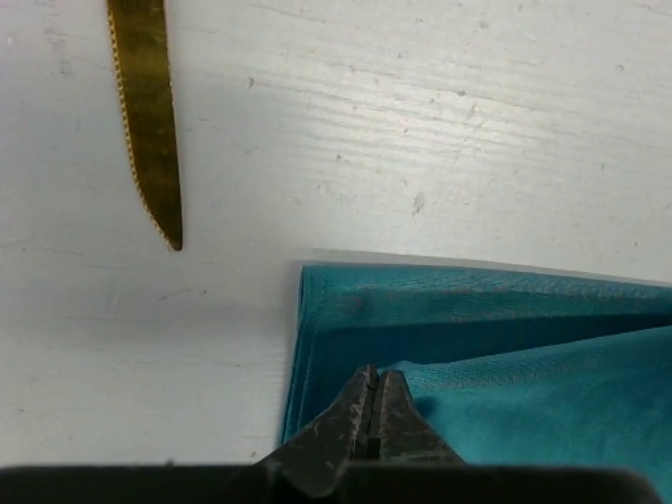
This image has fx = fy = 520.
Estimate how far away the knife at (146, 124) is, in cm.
15.6
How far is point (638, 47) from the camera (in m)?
0.193
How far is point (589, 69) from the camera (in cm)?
19.1
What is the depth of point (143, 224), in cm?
17.3
